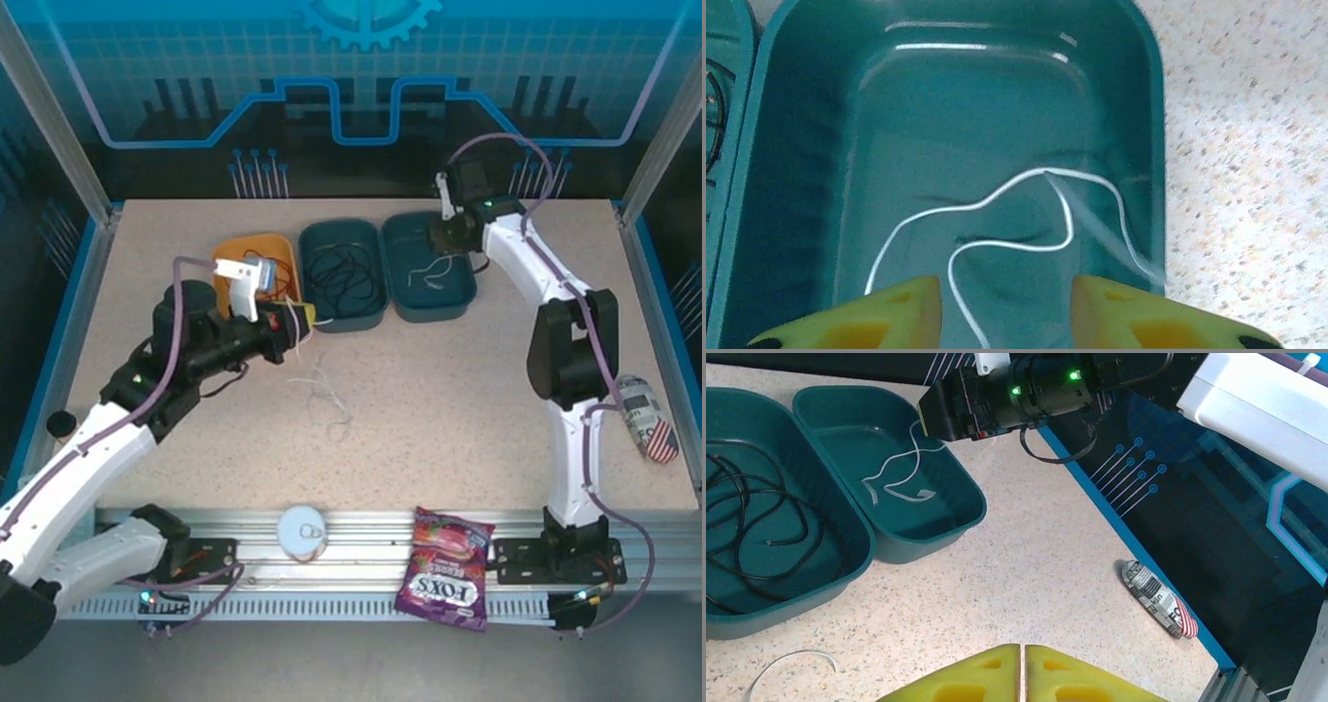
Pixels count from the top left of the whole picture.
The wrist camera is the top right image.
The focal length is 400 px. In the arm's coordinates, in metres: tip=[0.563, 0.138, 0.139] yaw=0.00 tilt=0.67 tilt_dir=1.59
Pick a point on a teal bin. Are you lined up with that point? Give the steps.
Teal bin: pixel (978, 29)
Going straight down, the gripper lands at: (1008, 262)
Offset right in the image ~ -0.015 m
Offset up in the image ~ 0.119 m
Image right, in the arm's axes = (cos(yaw), sin(yaw)) = (cos(0.00), sin(0.00)) = (1.000, 0.000)
Image up, in the arm's axes = (-sin(yaw), cos(yaw)) = (0.000, 1.000)
Move = offset right * image right + offset up * image up = -0.015 * (1.000, 0.000) + 0.119 * (0.000, 1.000) = (-0.015, 0.119) m
Goal = tip + move = (0.563, 0.138) + (-0.015, 0.119) = (0.548, 0.257) m
Distance to move = sqrt((-0.015)**2 + 0.119**2) = 0.120 m
Lined up (within 0.02 m)? 0.120 >= 0.02, so no
